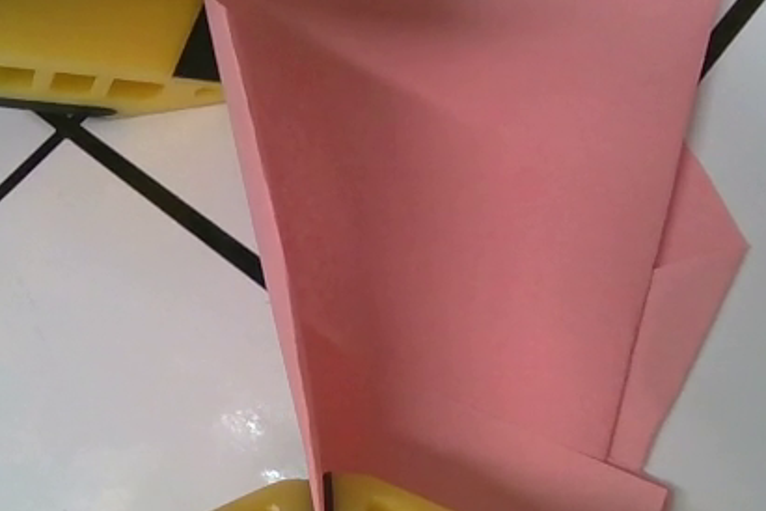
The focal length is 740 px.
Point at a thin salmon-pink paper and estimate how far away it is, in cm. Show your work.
Location: (461, 131)
Edges: (264, 260), (740, 240)
Size in pixels = √((740 − 264)² + (260 − 240)²) = 476 px
Physical size ≈ 7.3 cm
Distance = focal length × physical size ÷ size in pixels = 740 × 7.3 ÷ 476 = 11.3 cm
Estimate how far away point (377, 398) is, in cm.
10.5
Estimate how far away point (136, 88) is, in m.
0.147
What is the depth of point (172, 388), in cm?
12.1
